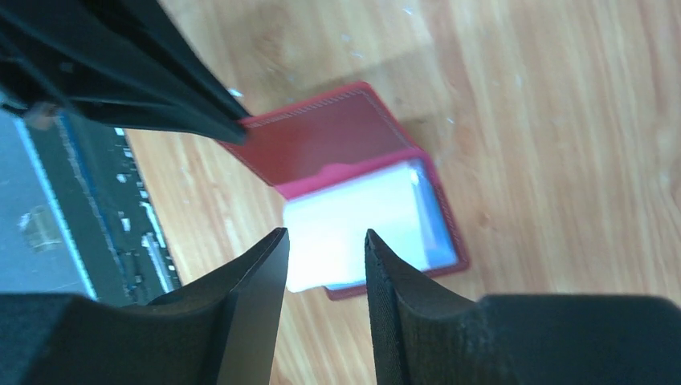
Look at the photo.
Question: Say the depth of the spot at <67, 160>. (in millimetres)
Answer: 327 mm

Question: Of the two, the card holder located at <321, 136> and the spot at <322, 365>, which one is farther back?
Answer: the spot at <322, 365>

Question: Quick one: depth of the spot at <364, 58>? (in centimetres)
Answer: 21.3 cm

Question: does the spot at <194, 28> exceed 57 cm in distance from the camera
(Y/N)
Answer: N

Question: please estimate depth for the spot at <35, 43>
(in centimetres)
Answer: 13.0 cm

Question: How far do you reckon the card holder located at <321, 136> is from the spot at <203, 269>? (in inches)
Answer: 7.4 in

